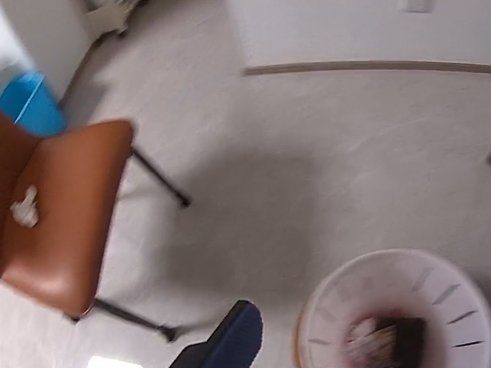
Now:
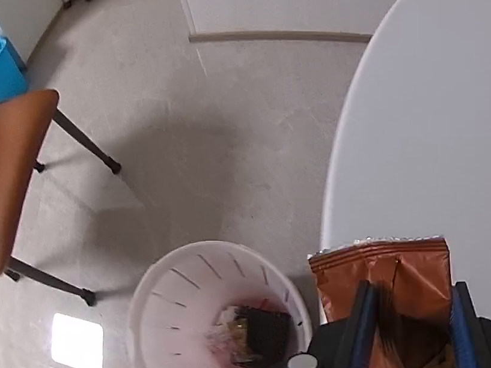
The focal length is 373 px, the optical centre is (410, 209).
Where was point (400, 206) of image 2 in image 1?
out of view
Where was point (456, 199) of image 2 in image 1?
out of view
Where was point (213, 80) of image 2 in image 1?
[278, 112]
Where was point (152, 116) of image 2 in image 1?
[218, 149]
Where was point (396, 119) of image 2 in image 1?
out of view
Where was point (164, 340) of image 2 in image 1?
[321, 355]
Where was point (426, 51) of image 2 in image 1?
out of view
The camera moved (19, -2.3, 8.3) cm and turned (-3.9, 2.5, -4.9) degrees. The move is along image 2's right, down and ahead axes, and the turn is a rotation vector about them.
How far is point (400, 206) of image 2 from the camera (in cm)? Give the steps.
Same point in image 1: out of view, so can't triangulate
Estimated depth ~ 24.8 cm
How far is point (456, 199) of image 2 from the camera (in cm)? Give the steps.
Same point in image 1: out of view, so can't triangulate
Estimated depth ~ 25.9 cm
